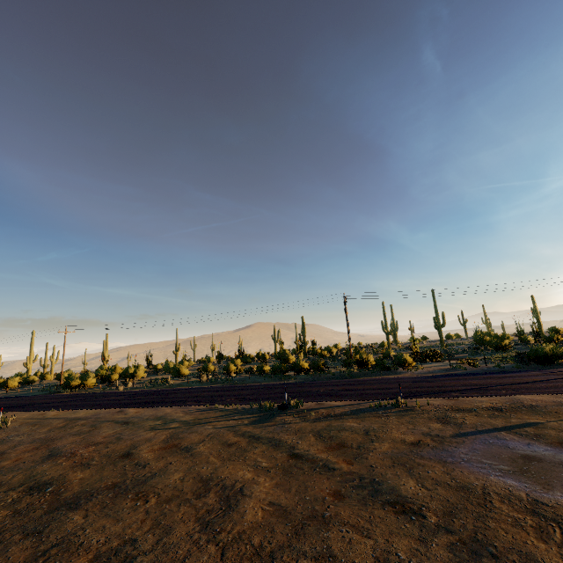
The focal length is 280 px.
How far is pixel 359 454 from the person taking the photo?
9.67m

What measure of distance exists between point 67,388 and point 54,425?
22842mm

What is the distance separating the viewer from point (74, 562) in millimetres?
5789

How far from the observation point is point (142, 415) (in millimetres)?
18094

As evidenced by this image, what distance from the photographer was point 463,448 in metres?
9.41

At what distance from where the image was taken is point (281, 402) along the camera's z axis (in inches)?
704

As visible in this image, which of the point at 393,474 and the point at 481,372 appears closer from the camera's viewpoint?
the point at 393,474

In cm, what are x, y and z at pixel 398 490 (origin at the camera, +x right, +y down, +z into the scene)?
(303, 539, 727)

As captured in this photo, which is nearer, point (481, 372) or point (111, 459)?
point (111, 459)

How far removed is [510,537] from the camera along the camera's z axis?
539 cm

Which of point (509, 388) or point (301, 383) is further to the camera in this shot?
point (301, 383)

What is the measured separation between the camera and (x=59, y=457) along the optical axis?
1202cm

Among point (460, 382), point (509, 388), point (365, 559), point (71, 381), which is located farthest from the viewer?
point (71, 381)

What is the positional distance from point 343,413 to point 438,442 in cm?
515

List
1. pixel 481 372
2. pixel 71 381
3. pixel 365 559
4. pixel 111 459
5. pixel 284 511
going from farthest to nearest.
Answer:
pixel 71 381
pixel 481 372
pixel 111 459
pixel 284 511
pixel 365 559

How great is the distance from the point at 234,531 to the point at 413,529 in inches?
151

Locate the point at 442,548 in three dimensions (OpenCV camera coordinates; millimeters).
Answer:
(3003, 4994, 5266)

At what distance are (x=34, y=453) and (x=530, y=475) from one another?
62.4 ft

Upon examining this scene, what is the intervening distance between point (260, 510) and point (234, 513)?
0.65 meters

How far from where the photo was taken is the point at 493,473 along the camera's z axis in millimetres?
7688

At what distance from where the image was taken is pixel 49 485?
9.59m

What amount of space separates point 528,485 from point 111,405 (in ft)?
84.1

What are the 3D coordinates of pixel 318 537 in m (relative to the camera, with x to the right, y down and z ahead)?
(0.76, 5.33, 5.85)
